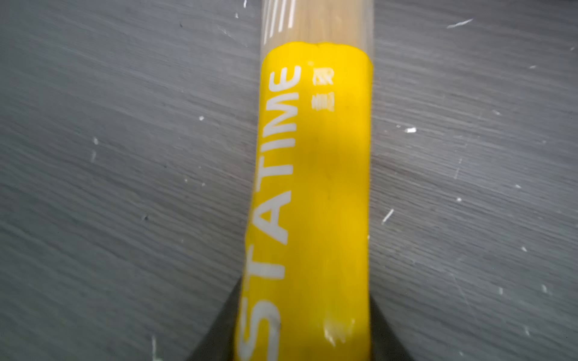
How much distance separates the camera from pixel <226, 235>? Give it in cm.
10.4 centimeters
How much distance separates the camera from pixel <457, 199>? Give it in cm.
10.9 centimeters
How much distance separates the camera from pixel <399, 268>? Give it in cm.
9.7 centimeters
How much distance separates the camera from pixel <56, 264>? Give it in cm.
9.9 centimeters
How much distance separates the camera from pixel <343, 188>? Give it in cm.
7.5 centimeters
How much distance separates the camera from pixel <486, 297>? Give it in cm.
9.2 centimeters
